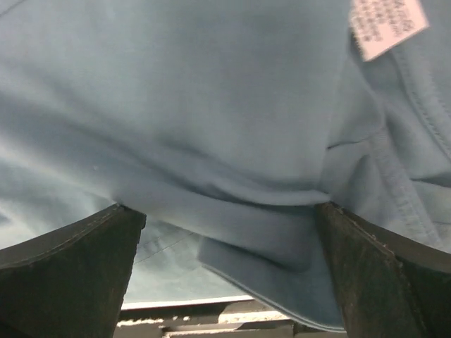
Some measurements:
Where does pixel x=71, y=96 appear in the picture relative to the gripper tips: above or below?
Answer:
Pixel x=71, y=96 appears above the gripper tips in the picture.
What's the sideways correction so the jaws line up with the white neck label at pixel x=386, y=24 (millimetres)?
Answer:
Best guess: 54 mm to the right.
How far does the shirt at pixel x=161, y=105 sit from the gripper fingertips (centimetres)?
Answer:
Around 5.8 cm, I'd say.
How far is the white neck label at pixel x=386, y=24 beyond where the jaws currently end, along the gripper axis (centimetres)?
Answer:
Around 2.2 cm to go.
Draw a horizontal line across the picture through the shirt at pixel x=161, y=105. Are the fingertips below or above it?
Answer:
The fingertips appear below the shirt at pixel x=161, y=105 in the picture.
